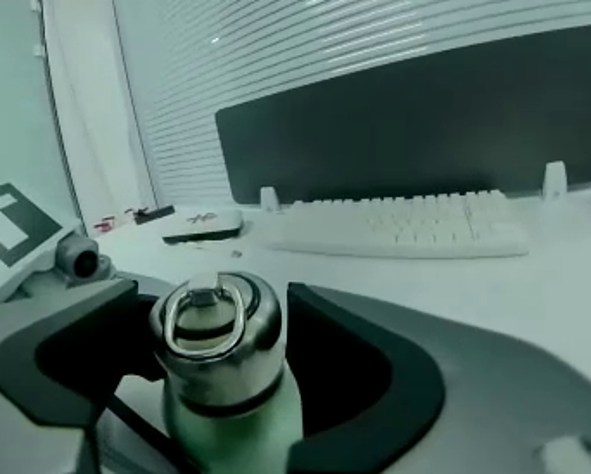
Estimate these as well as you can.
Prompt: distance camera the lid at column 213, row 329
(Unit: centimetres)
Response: Approx. 8.5 cm

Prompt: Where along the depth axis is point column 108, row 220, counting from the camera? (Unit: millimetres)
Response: Approx. 1480 mm

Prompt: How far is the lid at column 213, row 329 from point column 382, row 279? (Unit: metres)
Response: Approx. 0.268 m

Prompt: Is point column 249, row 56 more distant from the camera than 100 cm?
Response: No

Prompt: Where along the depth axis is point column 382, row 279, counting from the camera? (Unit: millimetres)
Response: Approx. 320 mm

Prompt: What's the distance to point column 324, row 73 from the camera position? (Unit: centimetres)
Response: Approx. 43.6 cm

